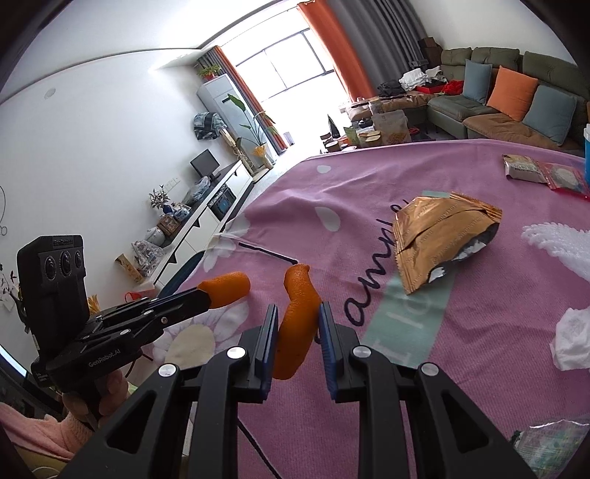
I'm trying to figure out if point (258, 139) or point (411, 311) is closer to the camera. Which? The nearer one is point (411, 311).
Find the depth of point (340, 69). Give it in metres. Looks like 2.38 metres.
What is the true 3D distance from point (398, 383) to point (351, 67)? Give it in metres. 3.61 metres or so.
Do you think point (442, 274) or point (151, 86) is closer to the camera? Should be point (442, 274).
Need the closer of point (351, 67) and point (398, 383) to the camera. Should be point (398, 383).
